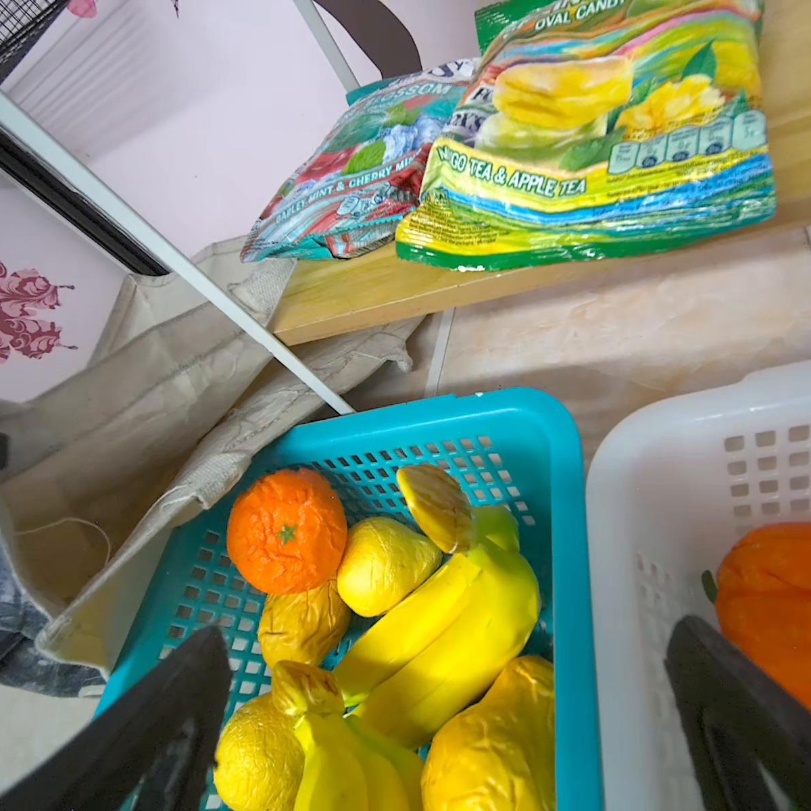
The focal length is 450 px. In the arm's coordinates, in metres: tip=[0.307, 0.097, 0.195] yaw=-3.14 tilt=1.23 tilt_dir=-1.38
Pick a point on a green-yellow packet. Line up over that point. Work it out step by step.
Green-yellow packet: pixel (591, 154)
Going straight down, the gripper lands at: (555, 700)
Offset right in the image ≈ 0.061 m
Offset up in the image ≈ 0.131 m
Image right, in the arm's axes = (cos(yaw), sin(yaw)) = (cos(-3.14), sin(-3.14)) = (-1.000, -0.002)
Image up, in the arm's axes = (-sin(yaw), cos(yaw)) = (0.002, -1.000)
Move = offset right × image right + offset up × image up = 0.061 × (-1.000, -0.002) + 0.131 × (0.002, -1.000) = (-0.061, -0.131) m
New position = tip + move = (0.307, 0.097) + (-0.061, -0.131) = (0.246, -0.034) m
Length of the move = √((-0.061)² + (-0.131)²) = 0.145 m
Lined up before moving (within 0.02 m)? 0.145 ≥ 0.02, so no
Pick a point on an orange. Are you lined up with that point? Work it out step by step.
Orange: pixel (286, 531)
Going straight down, the gripper lands at: (555, 700)
Offset right in the image ≈ -0.137 m
Offset up in the image ≈ 0.082 m
Image right, in the arm's axes = (cos(yaw), sin(yaw)) = (cos(-3.14), sin(-3.14)) = (-1.000, -0.002)
Image up, in the arm's axes = (-sin(yaw), cos(yaw)) = (0.002, -1.000)
Move = offset right × image right + offset up × image up = -0.137 × (-1.000, -0.002) + 0.082 × (0.002, -1.000) = (0.137, -0.082) m
New position = tip + move = (0.307, 0.097) + (0.137, -0.082) = (0.444, 0.015) m
Length of the move = √(0.137² + (-0.082)²) = 0.160 m
Lined up (within 0.02 m)? 0.160 ≥ 0.02, so no
